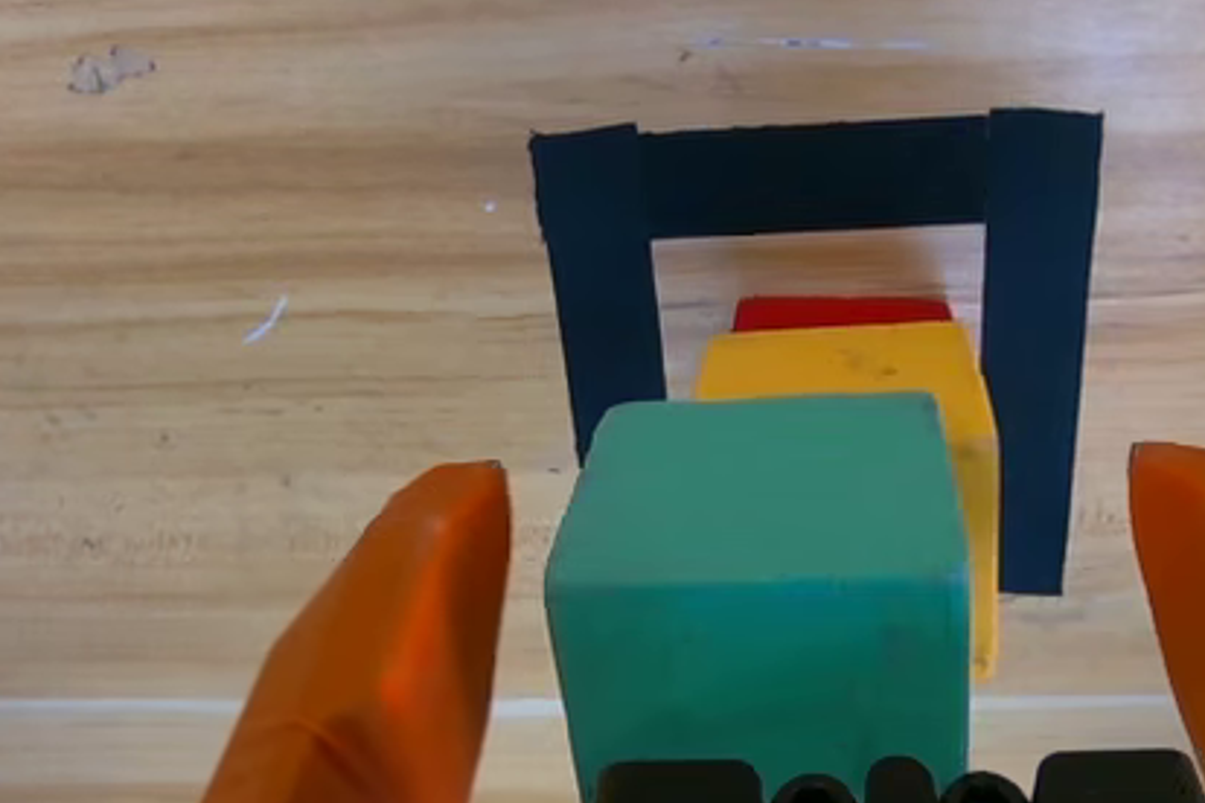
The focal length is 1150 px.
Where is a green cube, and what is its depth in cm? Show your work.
Position in the image: (758, 592)
Opposite edges: (547, 623), (966, 569)
Apparent size = sqrt((966 - 547)^2 + (623 - 569)^2) = 422 px
Physical size: about 4.1 cm
Distance from the camera = focal length * physical size / apparent size = 1150 * 4.1 / 422 = 11.2 cm
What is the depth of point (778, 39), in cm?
19.9
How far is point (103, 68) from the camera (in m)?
0.21
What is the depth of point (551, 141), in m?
0.21
